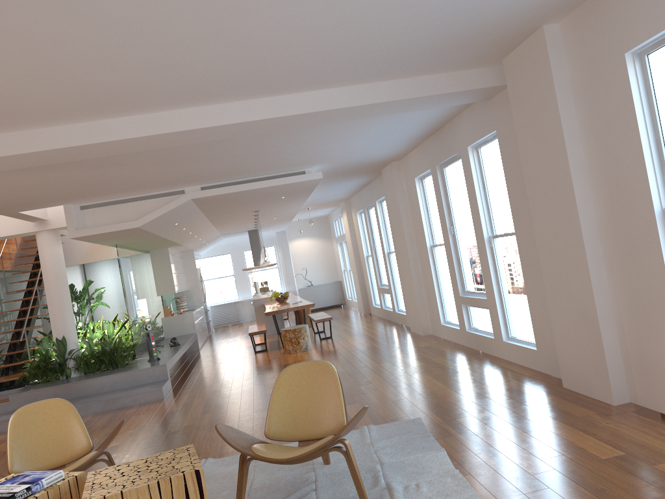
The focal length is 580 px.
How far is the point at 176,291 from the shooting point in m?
12.6

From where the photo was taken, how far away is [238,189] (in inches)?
306

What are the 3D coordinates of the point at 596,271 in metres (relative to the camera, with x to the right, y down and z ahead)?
(1.91, 0.16, 4.16)

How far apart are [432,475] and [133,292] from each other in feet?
25.3

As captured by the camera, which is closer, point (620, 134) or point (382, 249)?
point (620, 134)

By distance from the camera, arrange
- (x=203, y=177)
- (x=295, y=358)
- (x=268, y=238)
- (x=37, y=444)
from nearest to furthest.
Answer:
1. (x=37, y=444)
2. (x=203, y=177)
3. (x=295, y=358)
4. (x=268, y=238)

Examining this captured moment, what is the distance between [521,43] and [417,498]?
135 inches

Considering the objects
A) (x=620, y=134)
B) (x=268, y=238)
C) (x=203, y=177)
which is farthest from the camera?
(x=268, y=238)

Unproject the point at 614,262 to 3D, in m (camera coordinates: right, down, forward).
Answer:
(1.98, 0.09, 4.05)

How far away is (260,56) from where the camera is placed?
380 centimetres

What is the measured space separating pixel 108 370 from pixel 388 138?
18.0ft

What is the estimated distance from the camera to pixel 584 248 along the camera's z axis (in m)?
4.17

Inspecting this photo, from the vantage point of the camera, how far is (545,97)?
432cm

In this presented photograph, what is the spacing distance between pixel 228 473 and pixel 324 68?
119 inches

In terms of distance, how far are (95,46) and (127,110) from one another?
48.2 inches

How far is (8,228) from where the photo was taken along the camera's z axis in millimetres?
8420

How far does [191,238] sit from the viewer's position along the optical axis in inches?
477

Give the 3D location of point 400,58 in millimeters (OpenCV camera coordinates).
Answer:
(514, -1443, 4360)

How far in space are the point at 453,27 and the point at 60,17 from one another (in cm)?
245

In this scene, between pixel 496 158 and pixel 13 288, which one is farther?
pixel 13 288

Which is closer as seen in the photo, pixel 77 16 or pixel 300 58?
pixel 77 16

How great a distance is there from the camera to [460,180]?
6787 millimetres

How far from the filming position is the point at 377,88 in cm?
486
